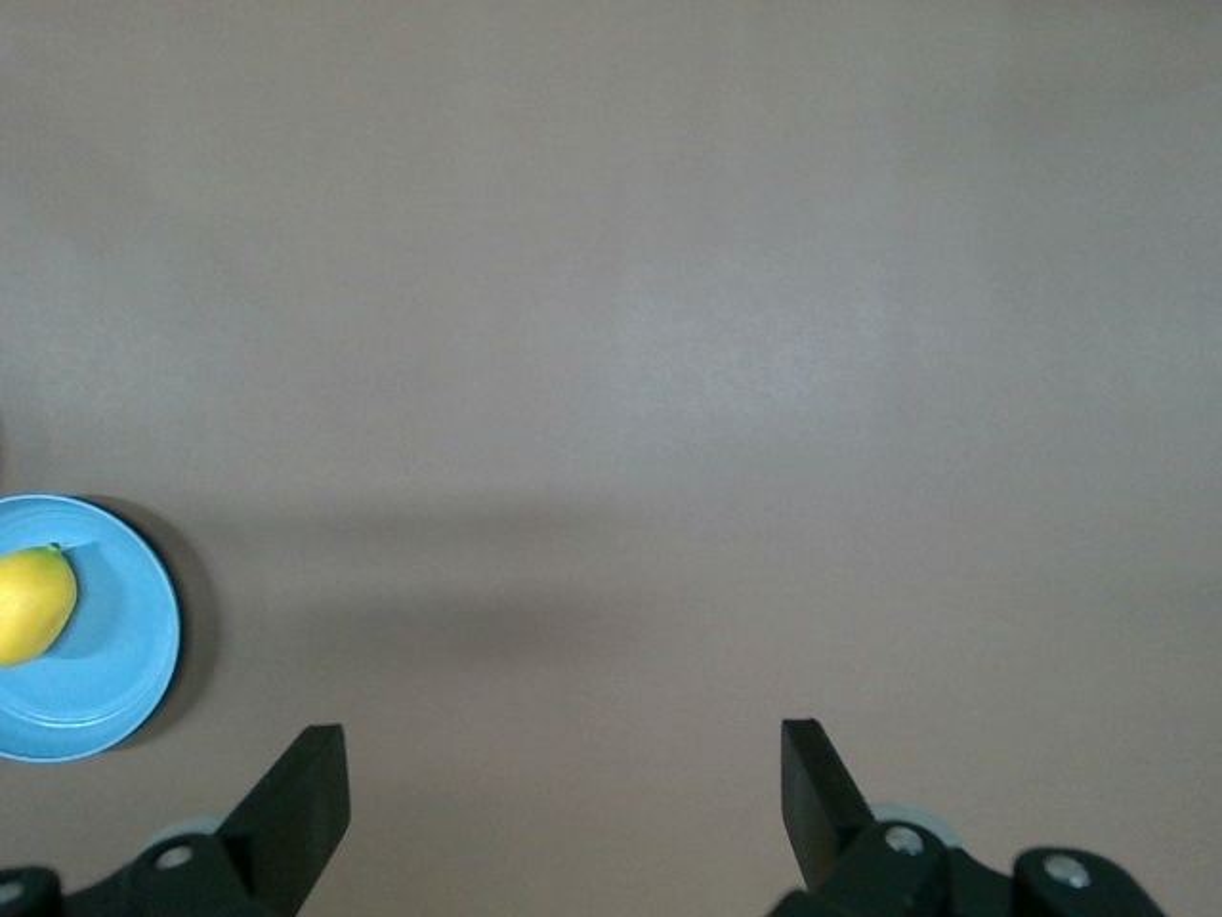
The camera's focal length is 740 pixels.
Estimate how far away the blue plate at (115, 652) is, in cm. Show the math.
Real size ≈ 18.4 cm
Edges: (90, 505), (90, 753)
Size in pixels = 753 − 505 = 248 px
Depth = focal length × real size ÷ size in pixels = 740 × 18.4 ÷ 248 = 54.9 cm
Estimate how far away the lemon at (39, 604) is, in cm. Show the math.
Real size ≈ 7.5 cm
Edges: (39, 549), (39, 654)
Size in pixels = 654 − 549 = 105 px
Depth = focal length × real size ÷ size in pixels = 740 × 7.5 ÷ 105 = 52.9 cm
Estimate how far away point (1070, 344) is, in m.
0.545
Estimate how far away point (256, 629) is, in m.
0.555
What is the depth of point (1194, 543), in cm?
55.3
